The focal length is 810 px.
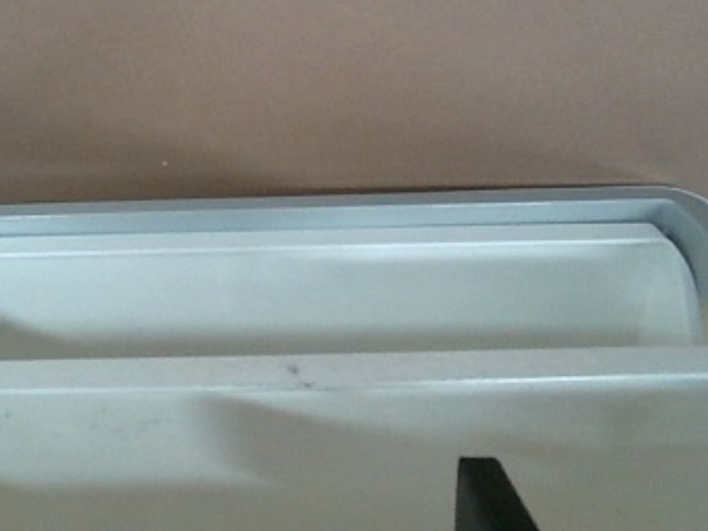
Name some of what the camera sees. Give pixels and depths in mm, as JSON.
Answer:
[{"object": "white drawer fronts", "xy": [285, 421], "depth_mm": 198}]

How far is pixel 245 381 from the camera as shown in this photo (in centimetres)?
19.6

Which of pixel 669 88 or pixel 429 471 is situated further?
pixel 669 88

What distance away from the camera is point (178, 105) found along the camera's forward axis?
25.5 cm

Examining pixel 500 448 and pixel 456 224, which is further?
pixel 456 224

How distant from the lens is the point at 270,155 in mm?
266

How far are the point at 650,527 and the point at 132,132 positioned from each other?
0.19 meters

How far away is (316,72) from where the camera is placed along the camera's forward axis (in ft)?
0.83

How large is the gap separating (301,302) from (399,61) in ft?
0.27

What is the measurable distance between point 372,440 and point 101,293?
0.11m

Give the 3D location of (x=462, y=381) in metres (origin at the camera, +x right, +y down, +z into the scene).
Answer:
(0.025, 0.027, 0.199)

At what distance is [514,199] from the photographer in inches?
10.48

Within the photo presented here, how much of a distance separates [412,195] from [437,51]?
4.7cm

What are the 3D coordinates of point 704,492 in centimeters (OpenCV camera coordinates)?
(8.7, 5.6, 21.6)

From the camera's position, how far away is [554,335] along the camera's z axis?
274 millimetres

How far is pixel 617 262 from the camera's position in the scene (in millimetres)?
263

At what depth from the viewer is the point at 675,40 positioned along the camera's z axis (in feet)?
0.83
